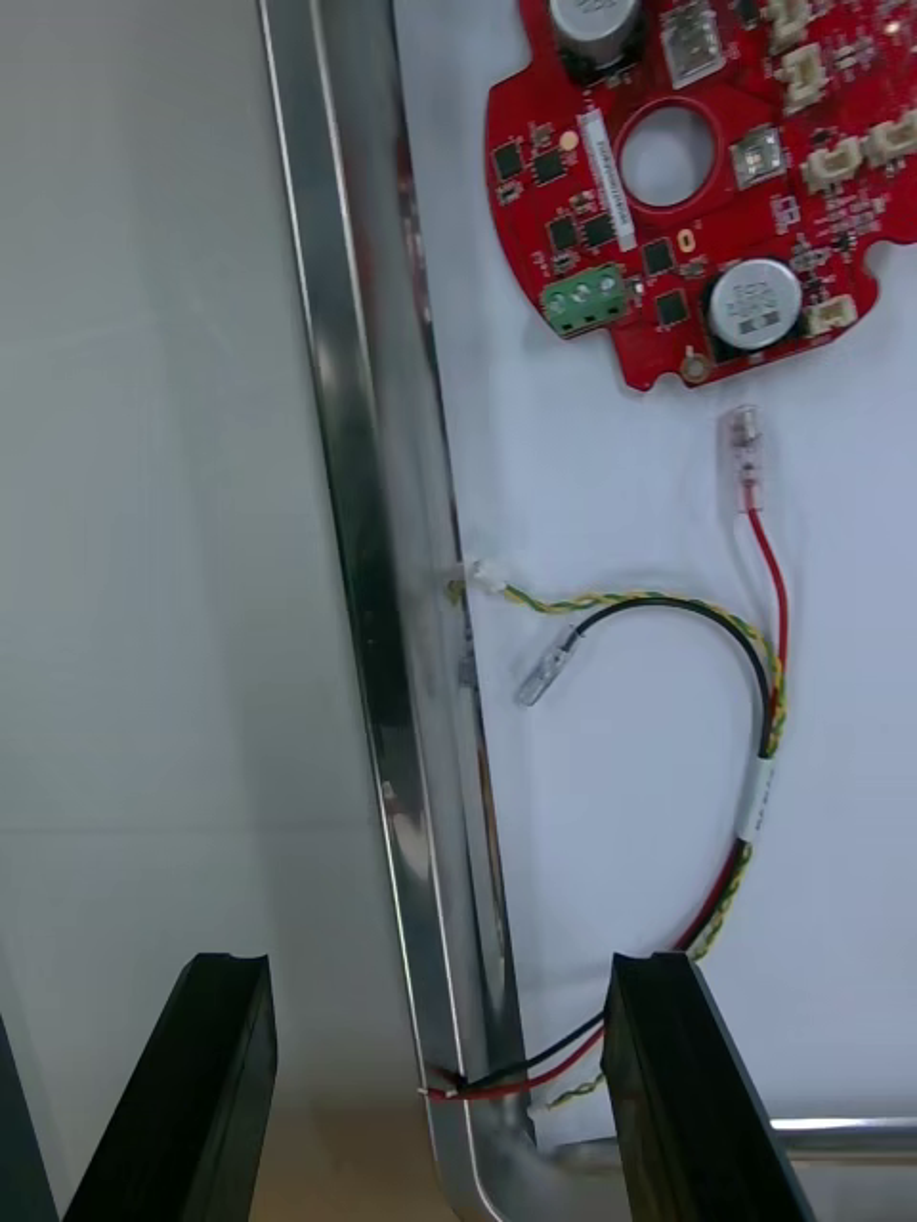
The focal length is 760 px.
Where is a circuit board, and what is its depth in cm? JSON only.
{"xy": [812, 138], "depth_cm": 14.1}
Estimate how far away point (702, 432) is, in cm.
16.9
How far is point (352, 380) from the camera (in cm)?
14.6
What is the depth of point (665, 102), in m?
0.148
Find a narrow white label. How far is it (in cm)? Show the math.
Position in the image: (593, 128)
Opposite edges: (587, 110), (629, 249)
Apparent size = √((629 - 587)² + (249 - 110)²) = 145 px
Actual size ≈ 2.8 cm
Depth = focal length · actual size / apparent size = 760 · 2.8 / 145 = 14.7 cm
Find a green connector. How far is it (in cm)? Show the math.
Position in the image: (597, 294)
Opposite edges: (546, 313), (624, 287)
Apparent size = √((624 - 546)² + (313 - 287)²) = 82 px
Actual size ≈ 1.7 cm
Depth = focal length · actual size / apparent size = 760 · 1.7 / 82 = 15.8 cm
